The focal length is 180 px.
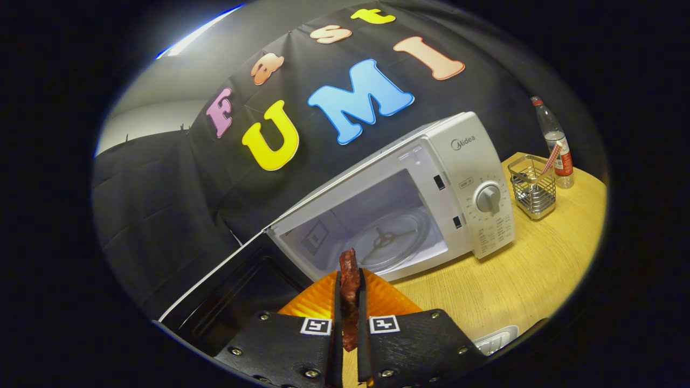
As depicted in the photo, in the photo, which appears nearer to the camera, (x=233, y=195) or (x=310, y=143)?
(x=310, y=143)

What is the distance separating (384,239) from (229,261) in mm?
308

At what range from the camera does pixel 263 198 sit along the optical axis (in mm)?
716

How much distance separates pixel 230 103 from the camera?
0.65m

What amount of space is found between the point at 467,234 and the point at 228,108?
3.714ft

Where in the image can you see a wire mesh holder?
(533, 188)

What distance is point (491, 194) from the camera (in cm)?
15.2

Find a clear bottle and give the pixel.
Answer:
(552, 137)

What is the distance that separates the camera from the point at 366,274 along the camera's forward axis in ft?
0.41

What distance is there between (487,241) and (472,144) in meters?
0.15

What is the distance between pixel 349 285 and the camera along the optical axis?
0.344ft

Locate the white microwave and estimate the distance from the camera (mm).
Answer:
[463, 156], 150 mm

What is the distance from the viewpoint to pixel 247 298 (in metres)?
0.17

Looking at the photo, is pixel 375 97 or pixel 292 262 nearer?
pixel 292 262

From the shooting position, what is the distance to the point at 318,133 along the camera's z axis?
0.59 meters

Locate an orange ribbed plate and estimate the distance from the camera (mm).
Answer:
(318, 302), 85 mm

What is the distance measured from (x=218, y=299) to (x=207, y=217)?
818mm

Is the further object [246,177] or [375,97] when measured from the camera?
[246,177]

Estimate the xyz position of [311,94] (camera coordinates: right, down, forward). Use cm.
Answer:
(-14.8, -46.6, 54.5)

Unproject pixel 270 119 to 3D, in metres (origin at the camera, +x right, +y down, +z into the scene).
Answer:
(-0.336, -0.395, 0.620)

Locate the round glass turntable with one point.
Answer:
(391,240)

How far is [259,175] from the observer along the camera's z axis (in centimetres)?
69.5
